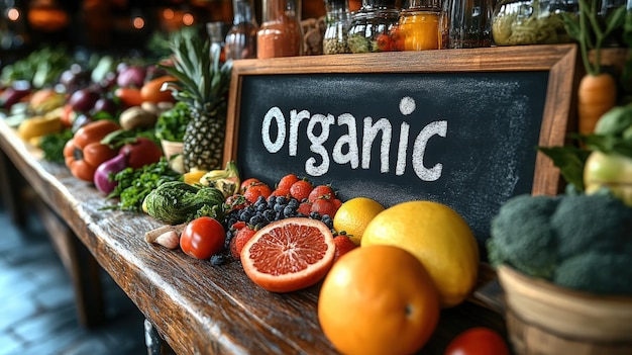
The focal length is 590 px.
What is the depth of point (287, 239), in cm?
74.2
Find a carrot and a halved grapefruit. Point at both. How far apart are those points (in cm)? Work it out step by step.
Carrot: at (595, 99), depth ≈ 62.7 cm
Halved grapefruit: at (289, 254), depth ≈ 72.0 cm
Gap across the image ≈ 37.4 cm
Depth gap = 72.0 - 62.7 = 9.3 cm
Straight-line distance = √(gap across the image² + depth gap²) = √(37.4² + 9.3²) = 38.5 cm
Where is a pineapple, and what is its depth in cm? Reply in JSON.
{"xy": [201, 98], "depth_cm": 108.2}
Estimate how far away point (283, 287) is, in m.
0.70
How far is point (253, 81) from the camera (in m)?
1.02
